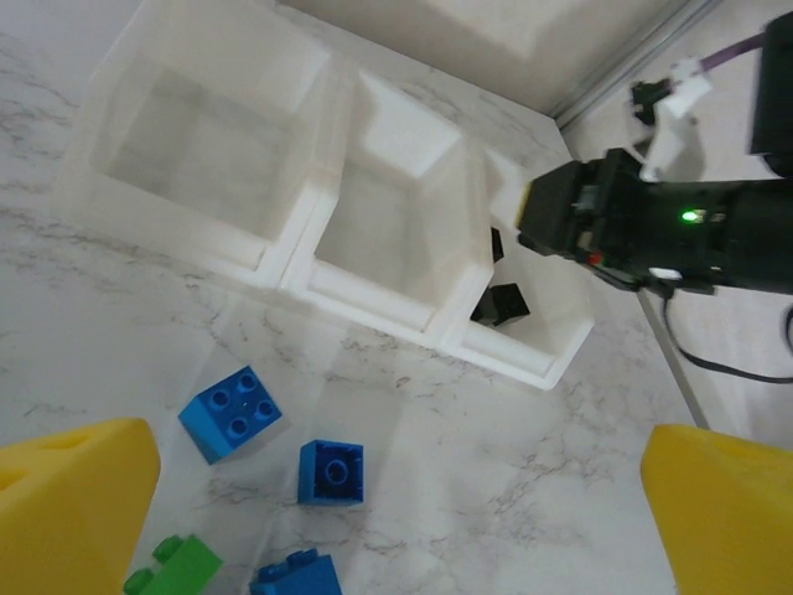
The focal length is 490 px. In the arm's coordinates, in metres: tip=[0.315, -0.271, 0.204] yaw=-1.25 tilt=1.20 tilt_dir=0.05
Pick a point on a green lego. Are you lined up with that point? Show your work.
Green lego: pixel (191, 564)
Going straight down, the gripper lands at: (182, 537)
Offset right in the picture ≈ 0.006 m
Offset up in the picture ≈ -0.011 m
Picture right, in the arm's axes = (cos(yaw), sin(yaw)) = (cos(-1.25), sin(-1.25)) = (0.315, -0.949)
Picture up, in the arm's axes = (-sin(yaw), cos(yaw)) = (0.949, 0.315)
Move = offset right × picture right + offset up × picture up = 0.006 × (0.315, -0.949) + (-0.011) × (0.949, 0.315) = (-0.009, -0.009) m
Goal = tip + move = (0.315, -0.271) + (-0.009, -0.009) = (0.306, -0.280) m
Length of the move = √((-0.009)² + (-0.009)²) = 0.013 m
Lined up (within 0.02 m)? 0.013 < 0.02, so yes
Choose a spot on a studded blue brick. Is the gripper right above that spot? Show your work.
Studded blue brick: pixel (224, 415)
Going straight down, the gripper lands at: (182, 537)
Offset right in the picture ≈ 0.003 m
Offset up in the picture ≈ 0.052 m
Picture right, in the arm's axes = (cos(yaw), sin(yaw)) = (cos(-1.25), sin(-1.25)) = (0.315, -0.949)
Picture up, in the arm's axes = (-sin(yaw), cos(yaw)) = (0.949, 0.315)
Move = offset right × picture right + offset up × picture up = 0.003 × (0.315, -0.949) + 0.052 × (0.949, 0.315) = (0.050, 0.014) m
Goal = tip + move = (0.315, -0.271) + (0.050, 0.014) = (0.365, -0.257) m
Length of the move = √(0.050² + 0.014²) = 0.052 m
Lined up (within 0.02 m)? 0.052 ≥ 0.02, so no
